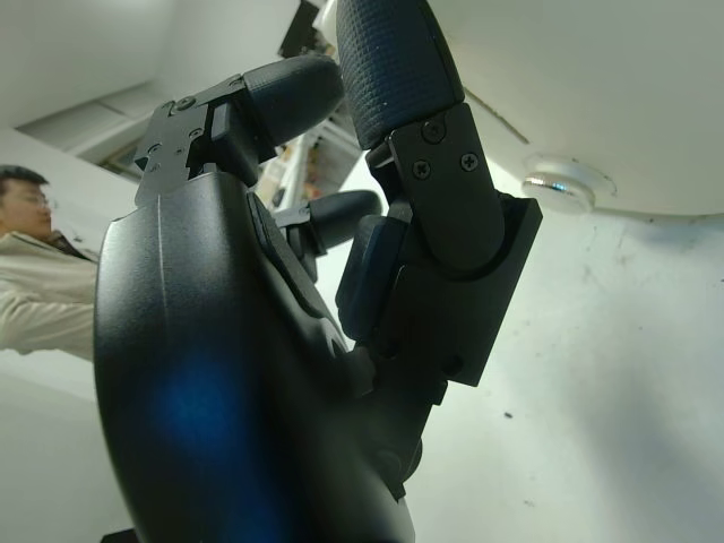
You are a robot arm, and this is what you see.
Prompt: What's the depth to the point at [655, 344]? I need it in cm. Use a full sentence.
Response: Along the camera's viewing axis, the point at [655, 344] is 15.0 centimeters out.

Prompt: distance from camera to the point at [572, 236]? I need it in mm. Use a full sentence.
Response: From the lens, the point at [572, 236] is about 203 millimeters away.

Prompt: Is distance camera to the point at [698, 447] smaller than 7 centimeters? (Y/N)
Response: N

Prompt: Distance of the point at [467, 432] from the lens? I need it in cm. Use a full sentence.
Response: The point at [467, 432] appears at a camera distance of 21.2 centimeters.

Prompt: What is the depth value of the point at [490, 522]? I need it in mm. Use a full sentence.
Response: Seen from the camera, the point at [490, 522] lies at a depth of 181 millimeters.

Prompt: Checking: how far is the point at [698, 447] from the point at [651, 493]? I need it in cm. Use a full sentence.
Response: The actual distance between the point at [698, 447] and the point at [651, 493] is close to 2.7 centimeters.

